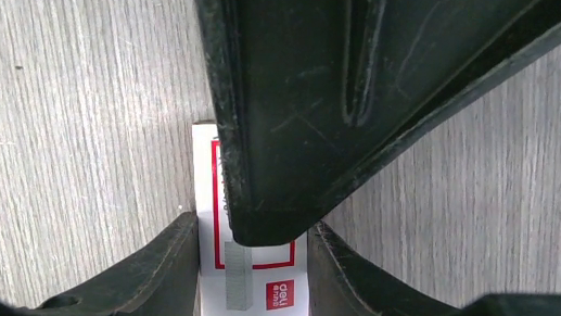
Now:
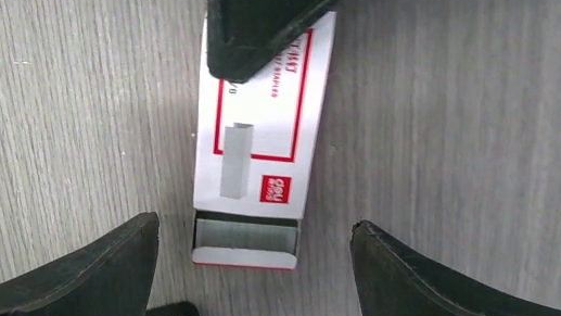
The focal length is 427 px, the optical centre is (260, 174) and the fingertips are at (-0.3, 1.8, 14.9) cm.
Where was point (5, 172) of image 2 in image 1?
out of view
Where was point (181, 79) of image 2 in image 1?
[166, 154]
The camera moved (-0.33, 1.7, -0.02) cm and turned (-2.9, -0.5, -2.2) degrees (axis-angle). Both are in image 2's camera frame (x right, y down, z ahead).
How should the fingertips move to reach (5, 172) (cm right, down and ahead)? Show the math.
Match in image 1: out of view, so can't triangulate
Depth by eye ≈ 15.4 cm
Right of the camera = (x - centre x) · depth / focal length = (5 - 260) · 15.4 / 427 = -9.2 cm
Down from the camera = (y - centre y) · depth / focal length = (172 - 174) · 15.4 / 427 = -0.1 cm
From the fingertips = (right, down, depth) - fingertips = (-9.2, -0.1, 15.4) - (-0.3, 1.8, 14.9) = (-8.9, -1.9, 0.5) cm
Would the fingertips close on that exact spot? no
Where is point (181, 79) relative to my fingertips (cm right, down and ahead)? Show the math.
Match in image 1: (166, 154)
Lens distortion: small
With the camera's turn undone = (166, 154) rotated by (2.9, 0.5, 2.2) degrees = (171, 129)
Shift in y = 129 - 79 = 50 px
Pixels from centre = 129 - 174 = -45 px
Depth = (focal length · move down - pixels from centre · move ahead) / shift = (427 · 1.7 - (-45) · (-0.02)) / 50 = (725.9 - 0.9) / 50 = 725 / 50 = 14.5 cm
Right of the camera = (x - centre x) · depth / focal length = (181 - 260) · 14.5 / 427 = -2.7 cm
Down from the camera = (y - centre y) · depth / focal length = (79 - 174) · 14.5 / 427 = -3.2 cm
From the fingertips = (right, down, depth) - fingertips = (-2.7, -3.2, 14.5) - (-0.3, 1.8, 14.9) = (-2.4, -5.0, -0.4) cm
Would the fingertips close on that exact spot? no
